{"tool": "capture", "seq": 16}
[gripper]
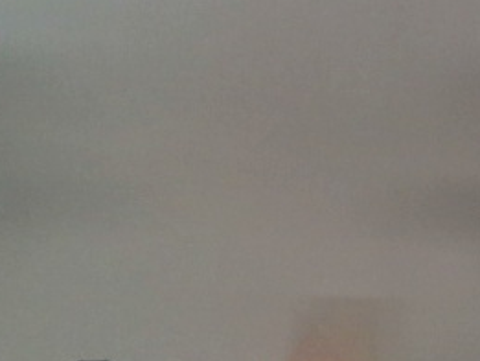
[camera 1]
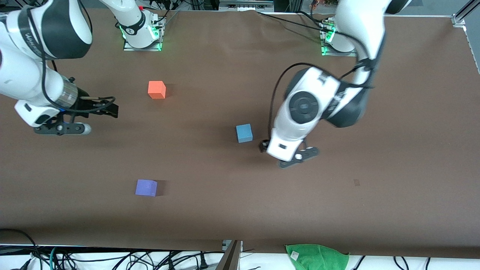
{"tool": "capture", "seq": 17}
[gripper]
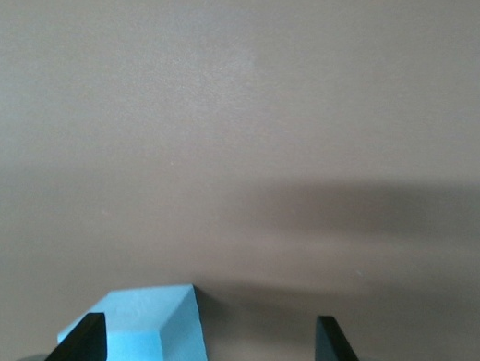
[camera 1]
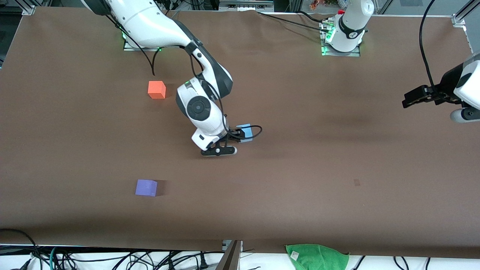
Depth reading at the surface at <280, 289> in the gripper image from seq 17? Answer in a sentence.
It's roughly 22.2 centimeters from the lens.
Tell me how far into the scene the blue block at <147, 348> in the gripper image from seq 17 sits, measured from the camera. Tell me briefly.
Roughly 17.4 centimeters.
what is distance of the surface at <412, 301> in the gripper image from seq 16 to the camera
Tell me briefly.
Close to 50.9 centimeters.
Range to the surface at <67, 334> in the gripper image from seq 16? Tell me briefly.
Around 56.9 centimeters.
